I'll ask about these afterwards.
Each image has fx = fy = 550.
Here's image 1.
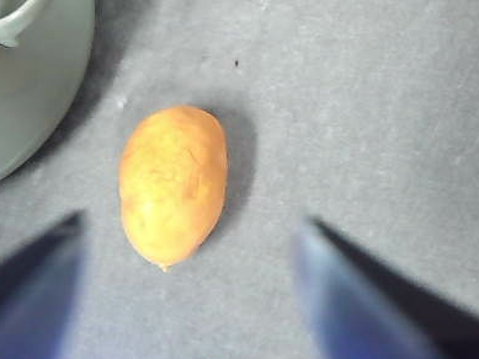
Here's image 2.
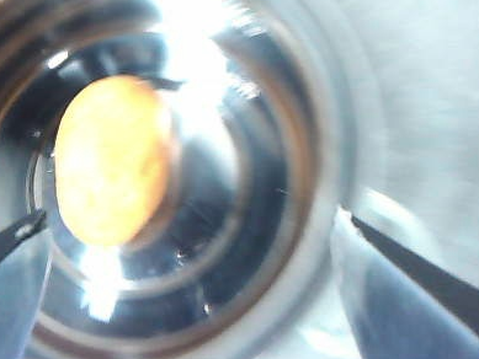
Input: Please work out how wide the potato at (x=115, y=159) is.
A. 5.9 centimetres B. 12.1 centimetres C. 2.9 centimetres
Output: A
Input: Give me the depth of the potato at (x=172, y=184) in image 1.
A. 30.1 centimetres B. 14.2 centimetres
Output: A
